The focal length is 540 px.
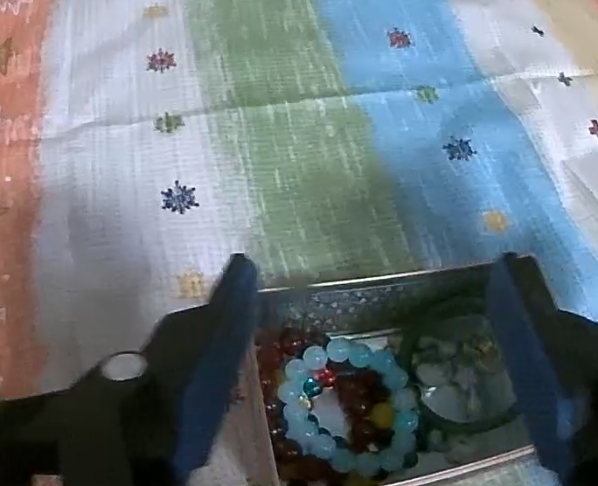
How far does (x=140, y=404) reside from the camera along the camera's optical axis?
8.2 cm

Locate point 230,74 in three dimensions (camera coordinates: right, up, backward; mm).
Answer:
(-51, 119, -372)

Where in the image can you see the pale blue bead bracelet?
(346, 403)

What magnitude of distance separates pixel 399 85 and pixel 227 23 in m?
0.145

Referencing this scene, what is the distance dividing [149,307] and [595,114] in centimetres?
37.9

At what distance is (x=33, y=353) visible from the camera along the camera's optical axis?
25.5 cm

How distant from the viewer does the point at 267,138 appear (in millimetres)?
348

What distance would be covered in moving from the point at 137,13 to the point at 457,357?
34.4 centimetres

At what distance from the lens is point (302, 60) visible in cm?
38.8

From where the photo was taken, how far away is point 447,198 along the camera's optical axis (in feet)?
1.115

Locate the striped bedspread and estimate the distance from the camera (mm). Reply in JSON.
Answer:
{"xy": [276, 49], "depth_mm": 390}

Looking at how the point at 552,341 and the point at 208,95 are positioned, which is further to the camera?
the point at 208,95

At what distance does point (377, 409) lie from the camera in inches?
10.40

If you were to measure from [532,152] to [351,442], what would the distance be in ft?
0.808

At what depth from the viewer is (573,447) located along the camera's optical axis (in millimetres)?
69

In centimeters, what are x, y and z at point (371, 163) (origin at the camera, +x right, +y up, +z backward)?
(4.7, 5.2, -34.9)

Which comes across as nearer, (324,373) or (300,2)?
(324,373)

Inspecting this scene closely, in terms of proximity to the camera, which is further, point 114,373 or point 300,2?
point 300,2

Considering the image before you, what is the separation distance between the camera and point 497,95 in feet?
1.282
